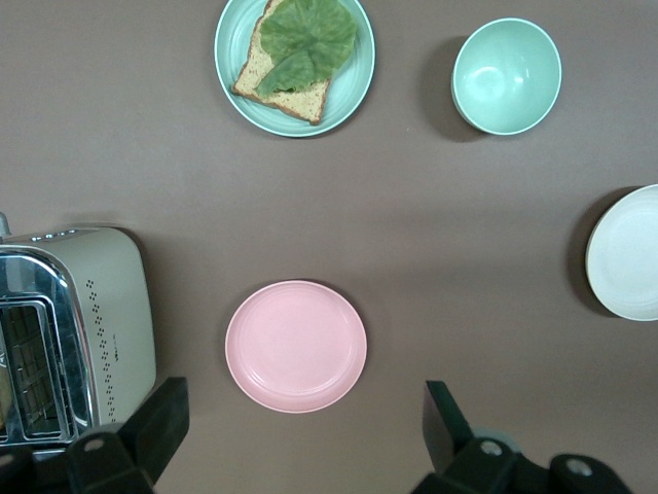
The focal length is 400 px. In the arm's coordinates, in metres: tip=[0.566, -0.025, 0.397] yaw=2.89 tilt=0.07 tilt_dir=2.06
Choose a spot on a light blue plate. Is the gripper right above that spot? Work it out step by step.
Light blue plate: at (351, 84)
Where the gripper would land: (312, 257)
Gap right in the image ≈ 0.056 m
Gap up in the image ≈ 0.226 m
Image right, in the arm's axes = (cos(yaw), sin(yaw)) = (cos(2.89), sin(2.89)) = (-0.969, 0.249)
Image up, in the arm's axes = (-sin(yaw), cos(yaw)) = (-0.249, -0.969)
Move = gap right × image right + gap up × image up = 0.056 × (-0.969, 0.249) + 0.226 × (-0.249, -0.969) = (-0.111, -0.205) m
New position = tip + move = (0.566, -0.025) + (-0.111, -0.205) = (0.455, -0.230) m
Distance to move = √((-0.111)² + (-0.205)²) = 0.233 m
Lined up (within 0.02 m)? 0.233 ≥ 0.02, so no
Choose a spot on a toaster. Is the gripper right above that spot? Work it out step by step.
Toaster: at (76, 334)
Where the gripper would land: (312, 257)
Gap right in the image ≈ -0.228 m
Gap up in the image ≈ -0.044 m
Image right, in the arm's axes = (cos(yaw), sin(yaw)) = (cos(2.89), sin(2.89)) = (-0.969, 0.249)
Image up, in the arm's axes = (-sin(yaw), cos(yaw)) = (-0.249, -0.969)
Move = gap right × image right + gap up × image up = -0.228 × (-0.969, 0.249) + (-0.044) × (-0.249, -0.969) = (0.232, -0.014) m
New position = tip + move = (0.566, -0.025) + (0.232, -0.014) = (0.798, -0.039) m
Distance to move = √(0.232² + (-0.014)²) = 0.232 m
Lined up (within 0.02 m)? 0.232 ≥ 0.02, so no
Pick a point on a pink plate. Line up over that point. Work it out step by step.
Pink plate: at (295, 334)
Where the gripper would land: (312, 257)
Gap right in the image ≈ -0.027 m
Gap up in the image ≈ -0.113 m
Image right, in the arm's axes = (cos(yaw), sin(yaw)) = (cos(2.89), sin(2.89)) = (-0.969, 0.249)
Image up, in the arm's axes = (-sin(yaw), cos(yaw)) = (-0.249, -0.969)
Move = gap right × image right + gap up × image up = -0.027 × (-0.969, 0.249) + (-0.113) × (-0.249, -0.969) = (0.054, 0.103) m
New position = tip + move = (0.566, -0.025) + (0.054, 0.103) = (0.620, 0.078) m
Distance to move = √(0.054² + 0.103²) = 0.116 m
Lined up to begin with (within 0.02 m)? 0.116 ≥ 0.02, so no
